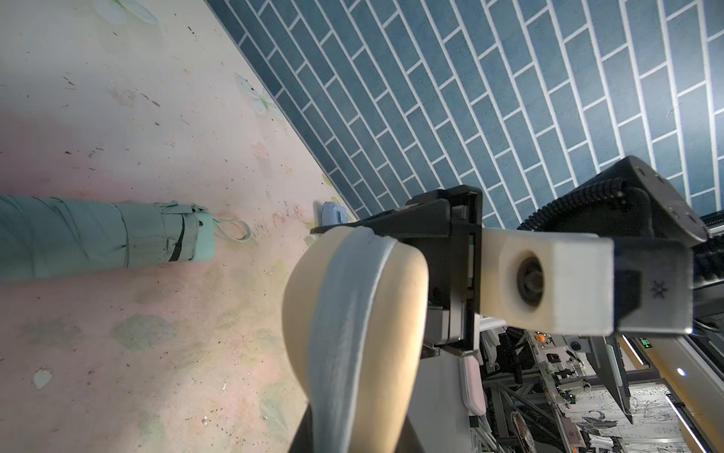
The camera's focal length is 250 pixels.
- If you stretched a string from point 652,81 straight to point 539,71, how long would it be (centimeters)? Just the number.
= 18.6
- Estimate the distance between the camera and point 652,81. (Unit: centimeters) Just the number.
= 45.9
- Estimate depth: point 148,422. (Unit: centimeters) Just the number.
= 22.1
- What distance separates point 143,401 from the camera (centimeters)? Just the number.
= 22.3
- Report the depth value at point 174,49. (Unit: centimeters) Just the number.
= 39.4
- In this picture, how far from the camera is point 60,151 (centimeters)? Just the number.
= 24.1
- What's the 3D distance point 174,49 to point 60,151 (centimeters)? Just the number.
= 25.2
- Distance of point 143,401 relative to point 148,422 (centimeters)? Just the number.
= 1.8
